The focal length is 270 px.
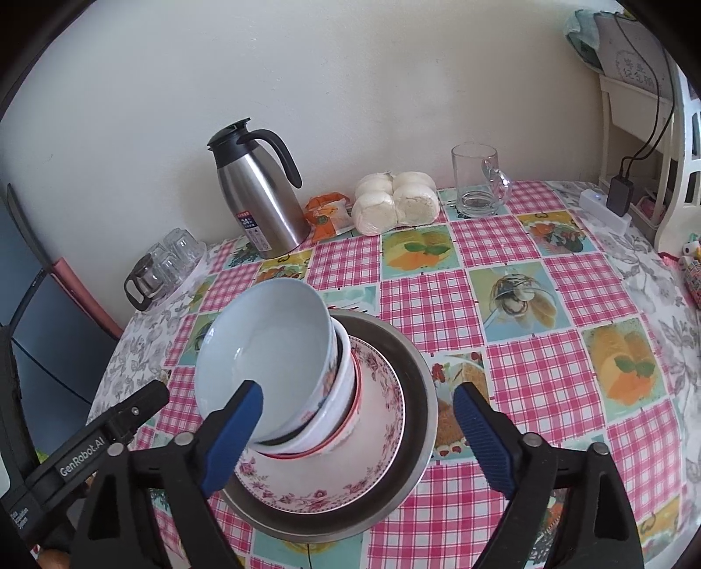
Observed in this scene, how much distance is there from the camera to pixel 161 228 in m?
0.662

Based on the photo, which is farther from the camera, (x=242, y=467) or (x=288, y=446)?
(x=242, y=467)

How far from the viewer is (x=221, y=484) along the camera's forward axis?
0.211 ft

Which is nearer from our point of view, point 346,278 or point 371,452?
point 371,452

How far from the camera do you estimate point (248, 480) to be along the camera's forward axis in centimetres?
19.2

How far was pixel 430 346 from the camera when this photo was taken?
29.2cm

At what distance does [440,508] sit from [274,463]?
15.9 centimetres

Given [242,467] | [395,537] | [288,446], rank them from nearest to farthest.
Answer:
[288,446], [395,537], [242,467]

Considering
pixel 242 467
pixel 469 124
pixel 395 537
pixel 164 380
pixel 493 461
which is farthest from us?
pixel 469 124

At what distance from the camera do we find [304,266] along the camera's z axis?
463mm

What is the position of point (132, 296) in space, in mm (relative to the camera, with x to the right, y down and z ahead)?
(-582, -33, 524)

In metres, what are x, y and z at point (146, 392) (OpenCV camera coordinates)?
(-0.130, 0.052, 0.124)

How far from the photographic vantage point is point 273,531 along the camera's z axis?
152 mm

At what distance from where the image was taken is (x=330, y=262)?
44.2 centimetres

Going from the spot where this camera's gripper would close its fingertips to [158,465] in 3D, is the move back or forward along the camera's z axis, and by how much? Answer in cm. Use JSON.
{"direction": "back", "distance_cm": 7.5}

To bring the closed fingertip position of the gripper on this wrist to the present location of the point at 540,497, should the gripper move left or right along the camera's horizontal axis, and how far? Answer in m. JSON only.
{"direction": "right", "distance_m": 0.045}

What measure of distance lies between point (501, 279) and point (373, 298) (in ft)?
0.582

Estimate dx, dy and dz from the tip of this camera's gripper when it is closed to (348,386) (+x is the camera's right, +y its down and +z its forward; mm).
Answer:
(-5, 14, 41)

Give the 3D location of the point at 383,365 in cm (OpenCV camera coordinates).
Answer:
(2.5, 5.1, 23.6)

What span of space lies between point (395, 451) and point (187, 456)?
0.155 m

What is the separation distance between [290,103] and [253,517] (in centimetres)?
64.6

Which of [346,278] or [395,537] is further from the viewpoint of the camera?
[346,278]

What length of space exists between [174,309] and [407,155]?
62.8cm

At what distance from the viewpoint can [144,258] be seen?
0.552 m

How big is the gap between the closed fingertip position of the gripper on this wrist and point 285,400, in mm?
57

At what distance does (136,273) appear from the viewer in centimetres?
52.5

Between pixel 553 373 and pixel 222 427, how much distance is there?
0.292 meters
